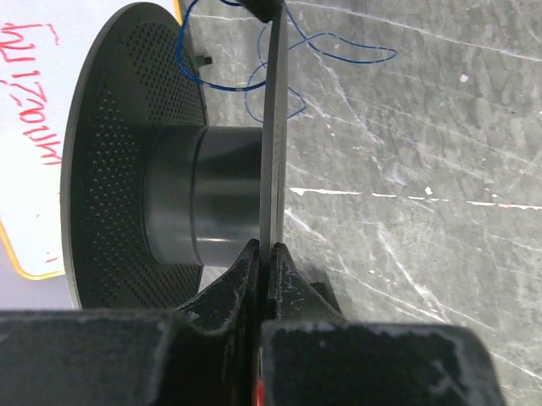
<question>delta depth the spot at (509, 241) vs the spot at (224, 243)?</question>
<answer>16.9 cm.</answer>
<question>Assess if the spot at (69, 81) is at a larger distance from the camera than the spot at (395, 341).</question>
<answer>Yes.</answer>
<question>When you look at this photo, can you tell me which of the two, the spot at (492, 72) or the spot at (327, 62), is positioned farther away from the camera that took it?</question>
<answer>The spot at (327, 62).</answer>
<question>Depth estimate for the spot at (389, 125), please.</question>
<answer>37.4 cm.</answer>
